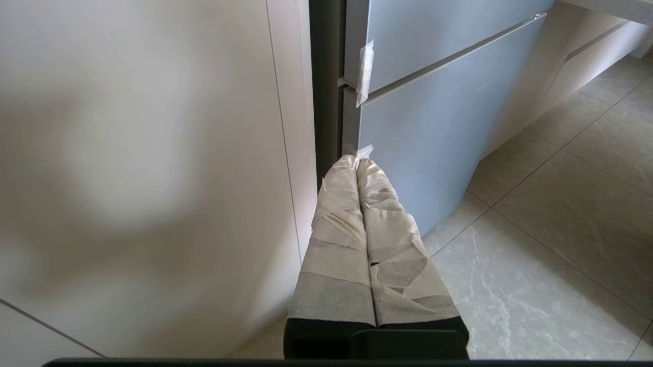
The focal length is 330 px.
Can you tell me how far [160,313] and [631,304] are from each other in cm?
142.2

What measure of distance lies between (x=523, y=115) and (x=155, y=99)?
1.476 metres

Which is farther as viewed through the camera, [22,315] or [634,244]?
[634,244]

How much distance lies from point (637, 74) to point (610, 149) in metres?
0.746

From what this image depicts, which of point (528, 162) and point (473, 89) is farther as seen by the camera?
point (528, 162)

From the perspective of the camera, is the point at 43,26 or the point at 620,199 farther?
the point at 620,199

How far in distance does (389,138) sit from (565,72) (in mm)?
1280

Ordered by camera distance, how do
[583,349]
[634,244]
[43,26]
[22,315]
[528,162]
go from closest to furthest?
[43,26]
[22,315]
[583,349]
[634,244]
[528,162]

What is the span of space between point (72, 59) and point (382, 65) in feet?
1.284

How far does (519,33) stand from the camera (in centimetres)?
74.6

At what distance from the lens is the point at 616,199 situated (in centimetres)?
137.3

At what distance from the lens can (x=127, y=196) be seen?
46.8 centimetres

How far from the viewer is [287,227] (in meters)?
0.775

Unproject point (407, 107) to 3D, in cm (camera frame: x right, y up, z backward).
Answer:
(15.7, 14.6, -62.9)

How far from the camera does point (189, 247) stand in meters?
0.609

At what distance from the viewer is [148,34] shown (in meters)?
0.363

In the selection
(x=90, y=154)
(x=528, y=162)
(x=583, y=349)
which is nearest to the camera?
(x=90, y=154)

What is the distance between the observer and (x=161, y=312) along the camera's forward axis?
2.198ft

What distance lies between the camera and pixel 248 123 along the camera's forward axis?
52.3 centimetres

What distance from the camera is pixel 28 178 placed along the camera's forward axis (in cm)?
37.7

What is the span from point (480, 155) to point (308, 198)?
0.647 m

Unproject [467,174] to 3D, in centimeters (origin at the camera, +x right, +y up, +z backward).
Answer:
(48.0, 3.7, -111.9)

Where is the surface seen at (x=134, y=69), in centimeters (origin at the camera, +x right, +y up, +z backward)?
(-21.2, 13.0, -37.6)
